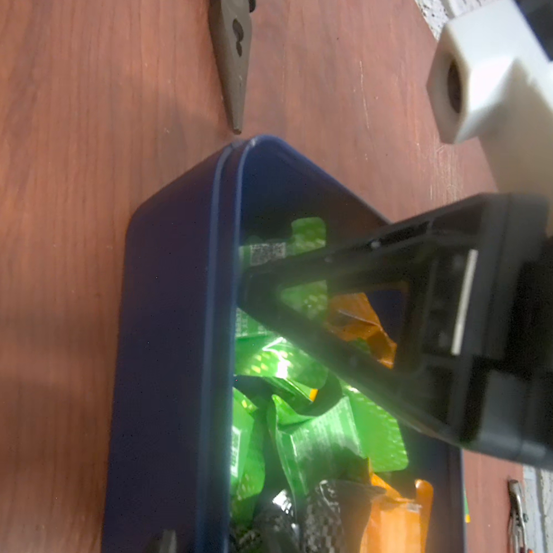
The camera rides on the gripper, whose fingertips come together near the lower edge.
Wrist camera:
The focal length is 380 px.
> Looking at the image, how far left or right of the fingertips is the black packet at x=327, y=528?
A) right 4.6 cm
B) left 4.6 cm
A) right 4.6 cm
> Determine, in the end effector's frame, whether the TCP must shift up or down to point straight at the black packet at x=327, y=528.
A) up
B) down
B) down
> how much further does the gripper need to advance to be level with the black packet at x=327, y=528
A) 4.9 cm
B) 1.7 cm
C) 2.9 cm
A) 4.9 cm
